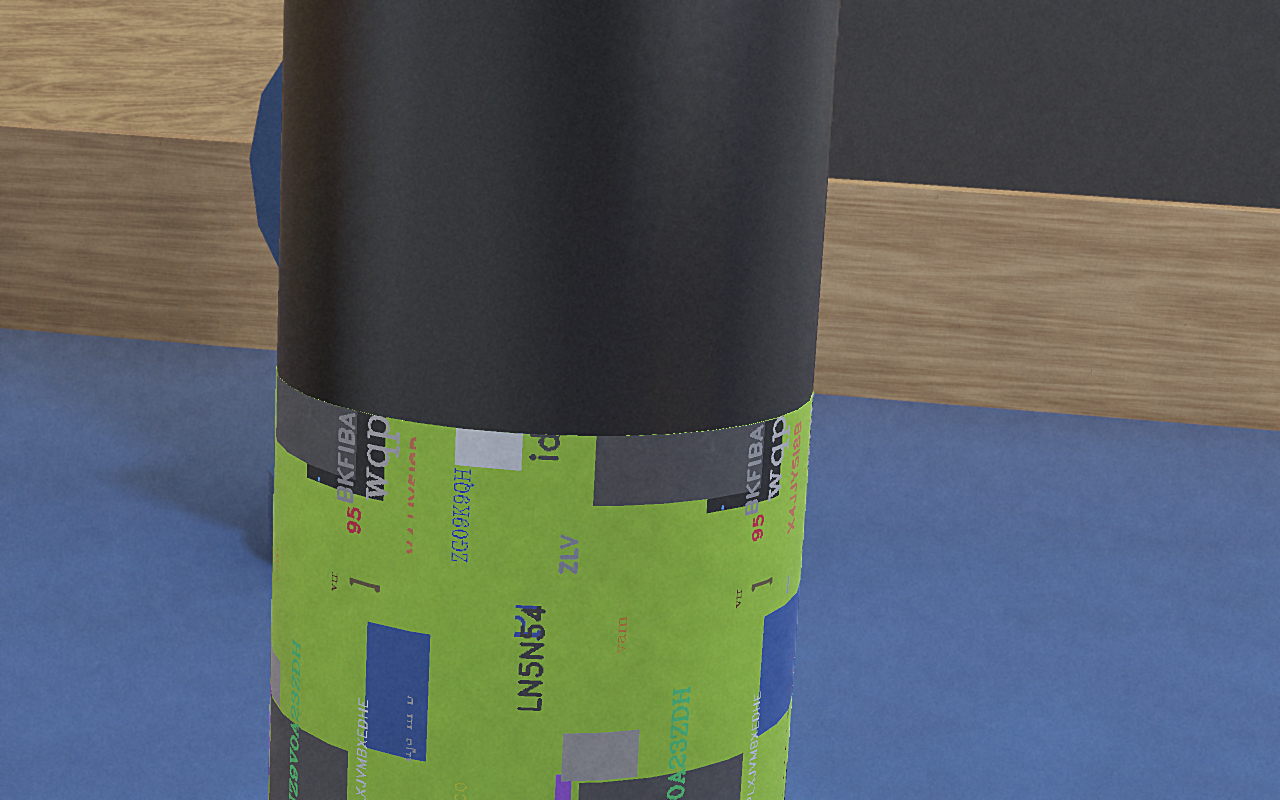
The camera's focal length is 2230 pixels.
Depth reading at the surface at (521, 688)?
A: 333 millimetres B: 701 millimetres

A

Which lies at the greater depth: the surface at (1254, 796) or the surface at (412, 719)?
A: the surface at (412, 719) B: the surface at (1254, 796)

B

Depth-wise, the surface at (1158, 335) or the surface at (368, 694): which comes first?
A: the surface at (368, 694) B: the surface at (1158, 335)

A

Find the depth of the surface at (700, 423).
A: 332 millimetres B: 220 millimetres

A

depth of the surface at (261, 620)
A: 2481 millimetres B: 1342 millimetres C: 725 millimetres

C

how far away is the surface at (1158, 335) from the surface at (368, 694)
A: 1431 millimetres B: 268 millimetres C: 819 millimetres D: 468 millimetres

C

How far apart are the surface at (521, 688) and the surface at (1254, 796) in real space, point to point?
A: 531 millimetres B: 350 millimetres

B

